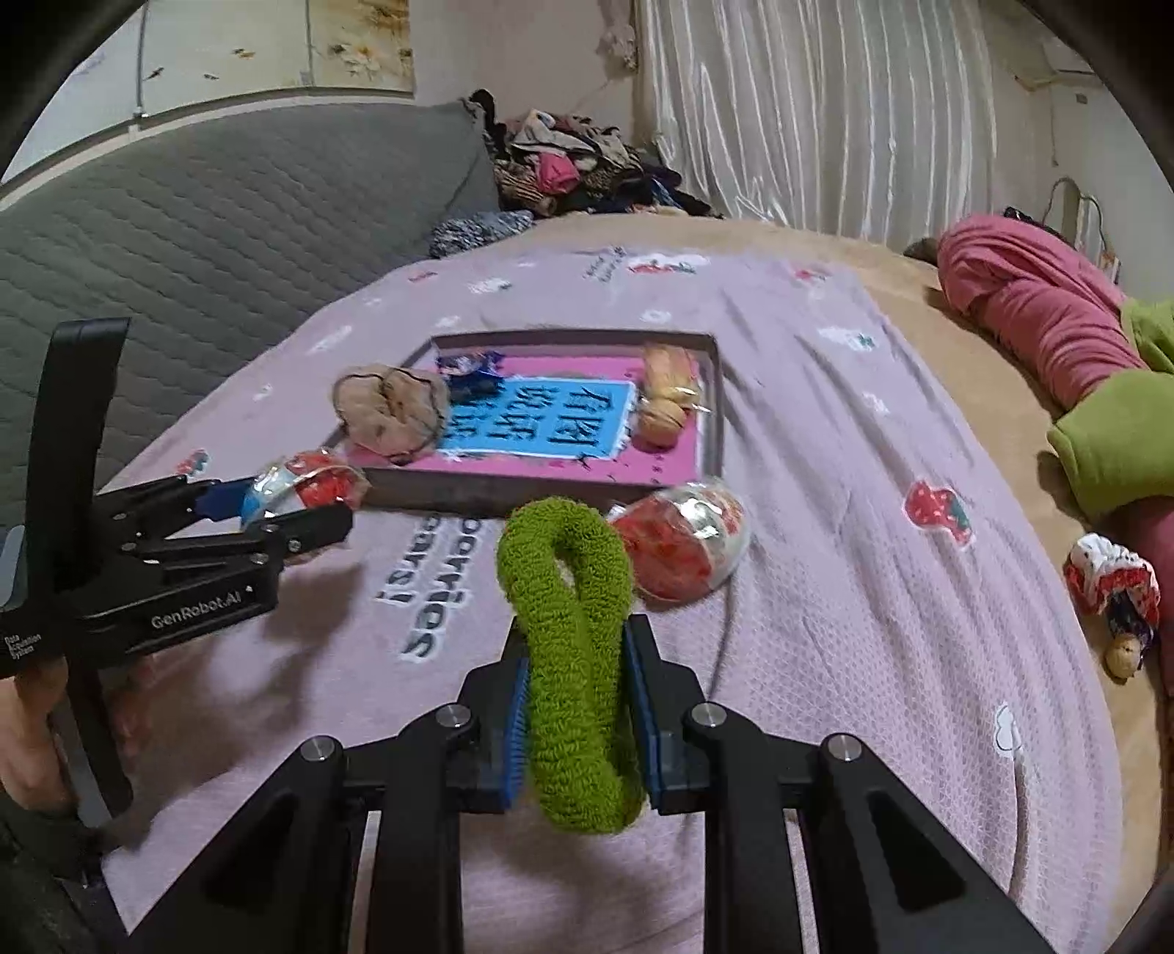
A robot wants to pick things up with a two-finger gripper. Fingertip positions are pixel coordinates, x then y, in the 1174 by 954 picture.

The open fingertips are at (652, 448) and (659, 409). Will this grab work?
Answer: No

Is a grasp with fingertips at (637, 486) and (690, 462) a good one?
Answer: No

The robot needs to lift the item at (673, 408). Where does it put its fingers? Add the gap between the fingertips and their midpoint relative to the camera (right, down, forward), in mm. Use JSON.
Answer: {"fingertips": [[630, 430], [690, 426]], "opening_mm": 44, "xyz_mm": [56, -61, 320]}

